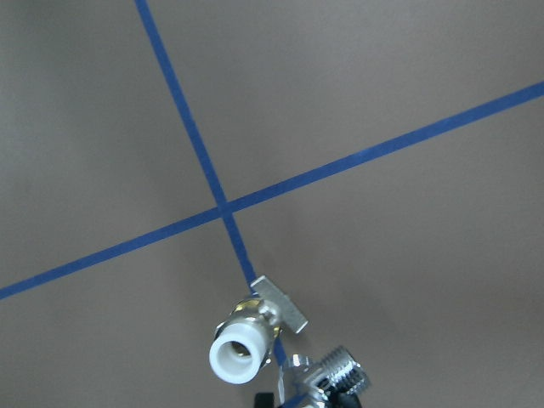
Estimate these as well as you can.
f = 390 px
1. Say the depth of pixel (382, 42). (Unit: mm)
305 mm
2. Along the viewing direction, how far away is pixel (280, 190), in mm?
329 mm
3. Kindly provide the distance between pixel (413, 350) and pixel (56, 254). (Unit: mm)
334 mm
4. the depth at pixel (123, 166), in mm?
354 mm
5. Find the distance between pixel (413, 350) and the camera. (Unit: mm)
319 mm
